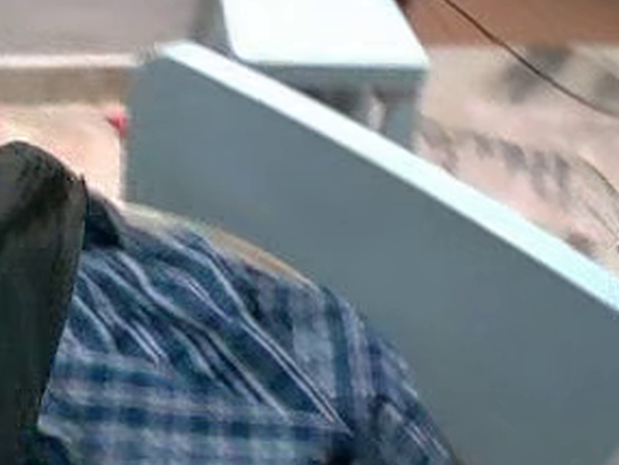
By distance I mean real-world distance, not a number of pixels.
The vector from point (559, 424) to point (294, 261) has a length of 174 mm.
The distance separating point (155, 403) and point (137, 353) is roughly 36 mm.
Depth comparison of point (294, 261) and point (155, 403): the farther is point (294, 261).
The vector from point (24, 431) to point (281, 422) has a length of 250 mm.
